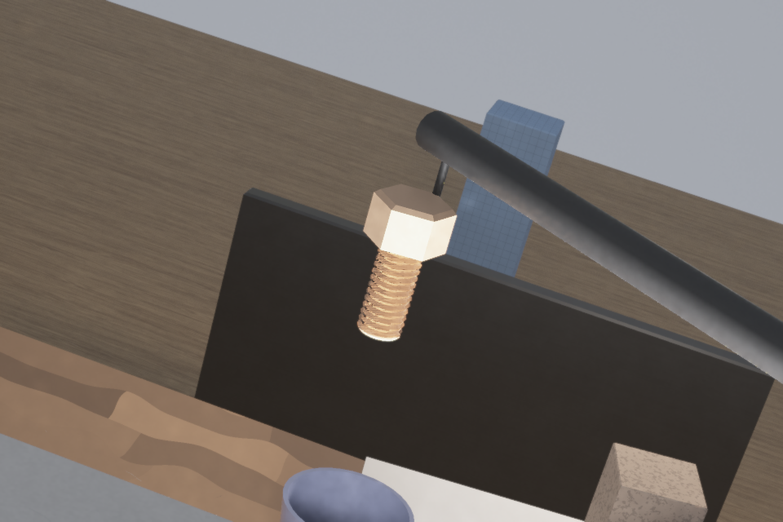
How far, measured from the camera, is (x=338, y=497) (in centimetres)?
92.2

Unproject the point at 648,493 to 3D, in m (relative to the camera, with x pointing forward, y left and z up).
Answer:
(1.011, -0.178, -0.162)

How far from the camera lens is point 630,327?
7.355 ft

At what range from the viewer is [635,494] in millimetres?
1012

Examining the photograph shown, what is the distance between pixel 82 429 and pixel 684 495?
16.84 inches

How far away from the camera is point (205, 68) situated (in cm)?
521.9

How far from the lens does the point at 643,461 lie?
105.3 cm

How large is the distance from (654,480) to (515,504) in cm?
11.7

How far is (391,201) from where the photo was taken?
1.177 feet

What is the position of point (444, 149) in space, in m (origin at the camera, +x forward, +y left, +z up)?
(0.362, -0.013, 0.028)

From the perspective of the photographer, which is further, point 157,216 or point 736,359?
point 157,216

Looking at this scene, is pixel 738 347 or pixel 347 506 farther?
pixel 347 506

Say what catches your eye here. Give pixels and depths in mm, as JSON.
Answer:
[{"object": "bolt", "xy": [402, 248], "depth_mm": 360}]

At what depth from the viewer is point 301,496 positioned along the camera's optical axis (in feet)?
2.975

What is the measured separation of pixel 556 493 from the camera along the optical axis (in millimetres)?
2361

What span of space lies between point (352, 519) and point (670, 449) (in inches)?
56.95

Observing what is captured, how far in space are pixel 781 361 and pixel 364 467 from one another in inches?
32.05

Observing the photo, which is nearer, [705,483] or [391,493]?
[391,493]
